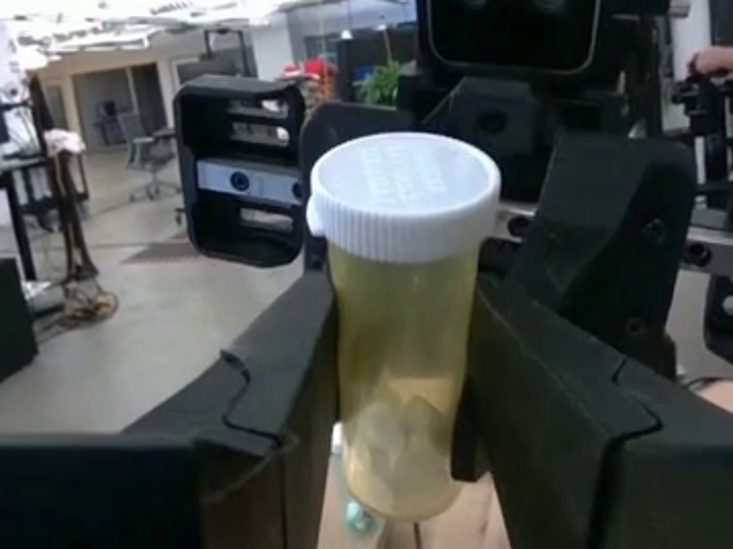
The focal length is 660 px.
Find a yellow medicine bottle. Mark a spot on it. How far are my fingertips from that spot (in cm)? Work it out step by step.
Where the fingertips would meet: at (412, 306), depth ≈ 11.0 cm
Yellow medicine bottle: at (405, 354), depth ≈ 9.3 cm
Ahead = object depth - fingertip depth = 9.3 - 11.0 = -1.7 cm
Right of the fingertips ≈ -0.3 cm
Down from the fingertips ≈ 0.4 cm
Total distance = √(ahead² + right² + down²) = √((-1.7)² + (-0.3)² + 0.4²) = 1.8 cm
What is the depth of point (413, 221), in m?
0.084
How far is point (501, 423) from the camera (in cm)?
8.6
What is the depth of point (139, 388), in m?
2.948
